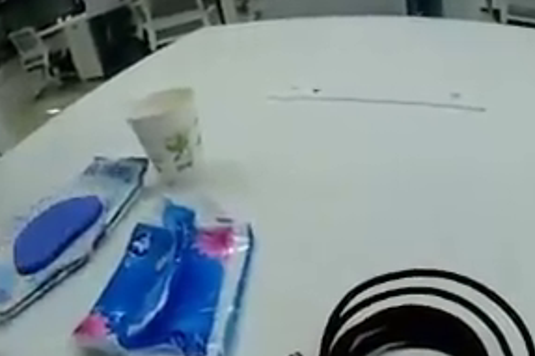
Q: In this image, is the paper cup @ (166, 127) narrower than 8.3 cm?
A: yes
